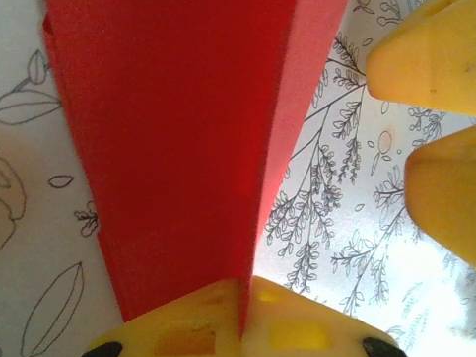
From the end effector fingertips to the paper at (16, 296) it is 1.9 inches.
